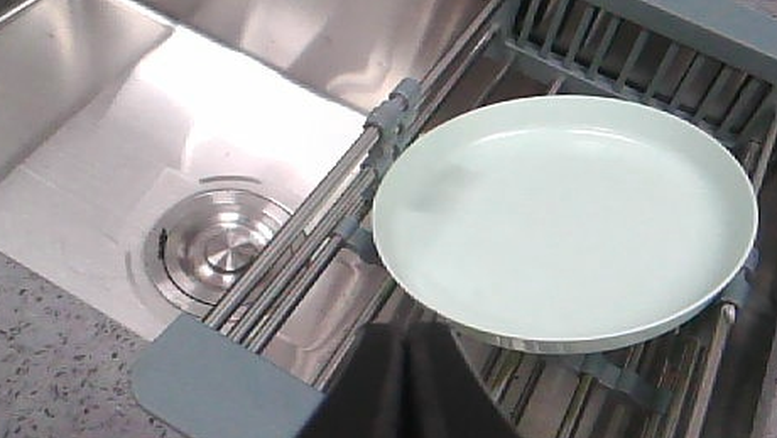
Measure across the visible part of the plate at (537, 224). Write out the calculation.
Actual span ≈ 17.5 cm
Endpoints: (374, 224), (755, 224)
Span in the image = 755 − 374 = 381 px
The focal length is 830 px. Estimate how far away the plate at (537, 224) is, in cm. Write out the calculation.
Distance = focal length × actual span / span in the image = 830 × 17.5 / 381 = 38.1 cm
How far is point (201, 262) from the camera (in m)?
0.563
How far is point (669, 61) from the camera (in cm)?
51.0
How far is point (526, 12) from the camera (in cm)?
53.6
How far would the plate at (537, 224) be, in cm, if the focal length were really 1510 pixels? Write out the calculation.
Distance = focal length × actual span / span in the image = 1510 × 17.5 / 381 = 69.4 cm
